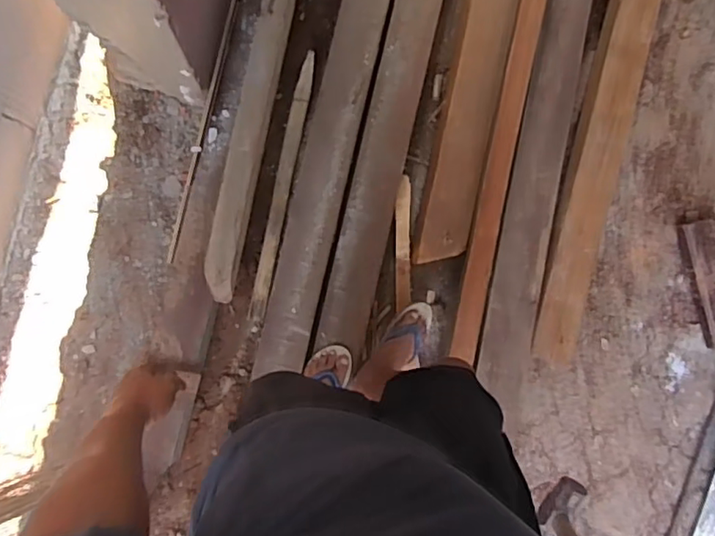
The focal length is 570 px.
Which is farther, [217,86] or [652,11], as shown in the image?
[652,11]

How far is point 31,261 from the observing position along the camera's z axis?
1.509 m

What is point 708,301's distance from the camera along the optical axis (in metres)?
1.747

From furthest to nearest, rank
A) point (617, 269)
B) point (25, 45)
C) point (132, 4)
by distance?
point (617, 269)
point (25, 45)
point (132, 4)

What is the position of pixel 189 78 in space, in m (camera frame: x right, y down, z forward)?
(-0.379, -0.428, 1.295)

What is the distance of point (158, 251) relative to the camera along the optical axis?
4.957ft

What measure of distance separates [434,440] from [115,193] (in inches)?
47.08

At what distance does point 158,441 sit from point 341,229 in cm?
67.0

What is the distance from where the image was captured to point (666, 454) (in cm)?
173.1

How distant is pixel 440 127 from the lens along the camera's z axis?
1596 millimetres

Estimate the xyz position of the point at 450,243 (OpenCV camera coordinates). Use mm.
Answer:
(247, -64, 1502)

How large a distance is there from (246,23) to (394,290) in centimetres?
77.4

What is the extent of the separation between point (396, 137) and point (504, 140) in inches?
10.89

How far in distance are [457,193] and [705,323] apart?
93.4cm

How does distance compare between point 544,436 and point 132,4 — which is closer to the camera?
point 132,4

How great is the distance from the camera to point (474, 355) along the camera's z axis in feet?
4.669

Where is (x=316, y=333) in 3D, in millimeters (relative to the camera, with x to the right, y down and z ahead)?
(-102, 163, 1422)

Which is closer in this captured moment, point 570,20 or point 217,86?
point 217,86

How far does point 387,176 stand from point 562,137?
0.498m

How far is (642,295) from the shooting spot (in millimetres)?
1742

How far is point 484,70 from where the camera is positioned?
1.493 meters

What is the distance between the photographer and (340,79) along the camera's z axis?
1.463m

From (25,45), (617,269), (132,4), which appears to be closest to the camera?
(132,4)
